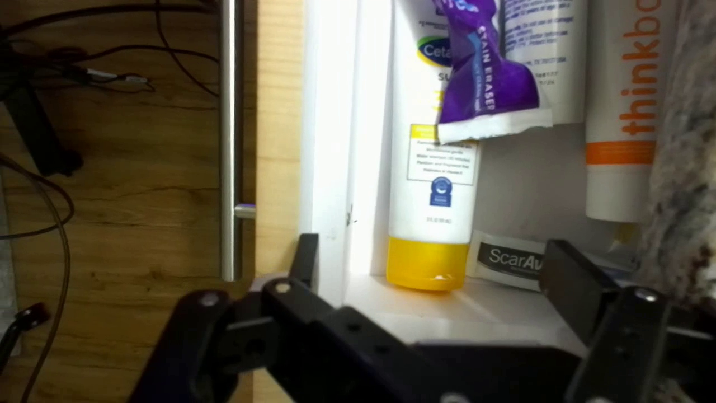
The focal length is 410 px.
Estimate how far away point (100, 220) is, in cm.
104.4
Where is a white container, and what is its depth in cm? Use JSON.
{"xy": [545, 24], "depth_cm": 17.7}
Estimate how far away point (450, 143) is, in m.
0.201
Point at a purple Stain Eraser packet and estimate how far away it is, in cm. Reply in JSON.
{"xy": [495, 105], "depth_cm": 18.3}
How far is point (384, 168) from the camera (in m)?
0.225
